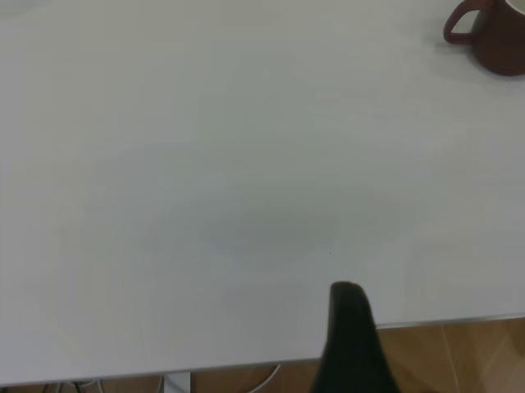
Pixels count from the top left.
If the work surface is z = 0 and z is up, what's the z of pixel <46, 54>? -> ~0.0 in
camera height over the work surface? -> ~18.7 in
